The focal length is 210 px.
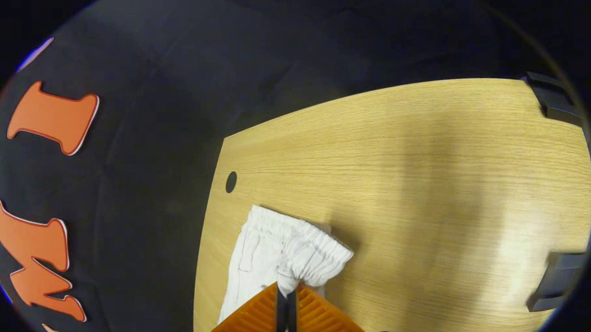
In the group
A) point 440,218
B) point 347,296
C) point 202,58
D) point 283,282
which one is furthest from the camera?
point 202,58

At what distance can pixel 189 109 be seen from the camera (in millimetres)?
527

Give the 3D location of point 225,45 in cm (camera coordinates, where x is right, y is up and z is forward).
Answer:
(-19.7, 42.0, 50.5)

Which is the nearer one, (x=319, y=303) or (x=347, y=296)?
(x=319, y=303)

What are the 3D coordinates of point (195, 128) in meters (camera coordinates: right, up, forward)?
(-0.282, 0.130, 0.542)

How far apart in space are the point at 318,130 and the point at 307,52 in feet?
1.300

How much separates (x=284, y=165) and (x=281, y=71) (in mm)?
413

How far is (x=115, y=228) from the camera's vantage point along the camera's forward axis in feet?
1.146

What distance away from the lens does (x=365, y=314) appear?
14.4cm

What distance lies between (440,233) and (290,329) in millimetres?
144

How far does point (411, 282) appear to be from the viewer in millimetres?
133

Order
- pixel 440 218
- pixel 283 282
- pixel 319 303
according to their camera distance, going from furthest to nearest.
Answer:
pixel 440 218 > pixel 283 282 > pixel 319 303

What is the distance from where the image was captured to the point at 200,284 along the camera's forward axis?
0.429 metres

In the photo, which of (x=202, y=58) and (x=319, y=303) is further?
(x=202, y=58)

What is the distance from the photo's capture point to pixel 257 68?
567mm

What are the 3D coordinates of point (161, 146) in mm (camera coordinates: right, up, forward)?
(-348, 72, 466)

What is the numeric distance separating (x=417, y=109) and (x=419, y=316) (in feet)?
0.752

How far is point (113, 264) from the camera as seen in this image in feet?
1.052

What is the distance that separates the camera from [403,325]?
0.113m

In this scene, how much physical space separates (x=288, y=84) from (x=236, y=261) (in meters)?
0.566

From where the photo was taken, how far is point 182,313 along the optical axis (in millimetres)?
423

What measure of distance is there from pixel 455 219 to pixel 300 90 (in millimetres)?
595
